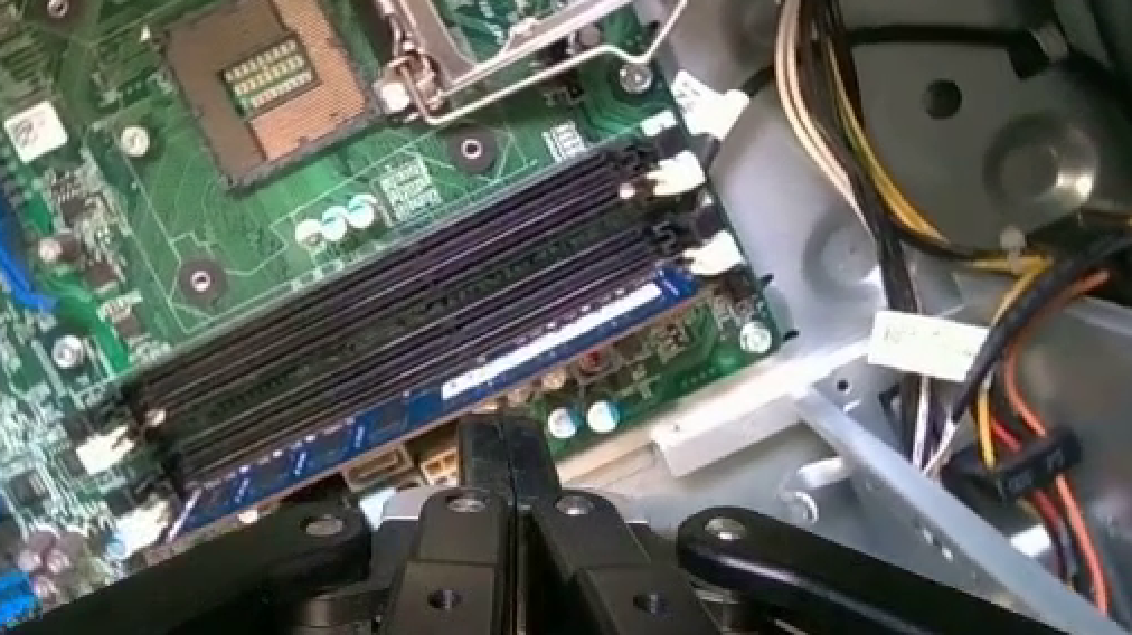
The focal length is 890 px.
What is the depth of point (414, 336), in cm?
21.7
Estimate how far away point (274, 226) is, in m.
0.220
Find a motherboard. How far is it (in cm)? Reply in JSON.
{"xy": [57, 168], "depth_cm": 21.8}
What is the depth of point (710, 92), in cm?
22.3
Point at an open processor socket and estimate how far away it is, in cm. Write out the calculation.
Position in the image: (258, 70)
Edge pixels: (229, 0), (306, 156)
Span in the image = √((306 - 229)² + (156 - 0)²) = 174 px
True span ≈ 4.1 cm
Depth = focal length × true span / span in the image = 890 × 4.1 / 174 = 21.0 cm
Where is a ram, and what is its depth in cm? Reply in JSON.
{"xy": [461, 381], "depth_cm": 20.3}
